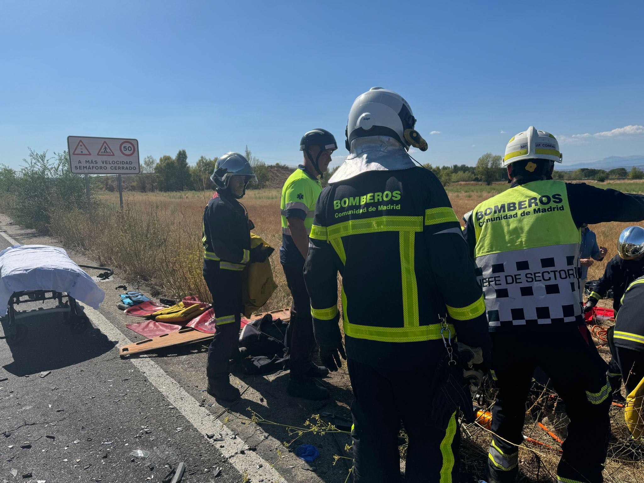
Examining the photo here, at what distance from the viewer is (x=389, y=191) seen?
1.84 meters

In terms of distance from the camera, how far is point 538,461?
2654 mm

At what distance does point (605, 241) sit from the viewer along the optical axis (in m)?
11.8

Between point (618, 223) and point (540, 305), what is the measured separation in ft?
62.6

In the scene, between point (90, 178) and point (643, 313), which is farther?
point (90, 178)

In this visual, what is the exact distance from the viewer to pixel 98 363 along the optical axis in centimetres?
456

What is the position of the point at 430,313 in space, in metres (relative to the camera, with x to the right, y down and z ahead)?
(0.49, 0.33, 1.83)

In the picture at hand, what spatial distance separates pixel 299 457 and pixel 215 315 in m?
1.47

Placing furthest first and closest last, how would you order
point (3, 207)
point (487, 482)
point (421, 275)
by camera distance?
1. point (3, 207)
2. point (487, 482)
3. point (421, 275)

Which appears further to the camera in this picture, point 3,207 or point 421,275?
point 3,207

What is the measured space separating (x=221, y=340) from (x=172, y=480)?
4.29ft

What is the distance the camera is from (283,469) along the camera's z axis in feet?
9.22

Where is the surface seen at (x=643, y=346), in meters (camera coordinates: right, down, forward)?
(2.23, 0.73, 2.81)

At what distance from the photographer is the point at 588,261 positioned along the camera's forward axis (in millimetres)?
5246

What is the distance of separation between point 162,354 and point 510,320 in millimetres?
3916

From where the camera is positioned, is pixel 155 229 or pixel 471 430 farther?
pixel 155 229

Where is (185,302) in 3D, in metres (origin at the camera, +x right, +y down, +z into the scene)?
(-2.08, 0.93, 6.18)

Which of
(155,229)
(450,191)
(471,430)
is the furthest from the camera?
(450,191)

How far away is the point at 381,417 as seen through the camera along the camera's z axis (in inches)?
75.0

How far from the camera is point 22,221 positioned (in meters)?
16.3

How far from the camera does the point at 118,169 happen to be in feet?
42.4

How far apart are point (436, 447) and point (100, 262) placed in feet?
32.1

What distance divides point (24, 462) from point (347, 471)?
2319 millimetres
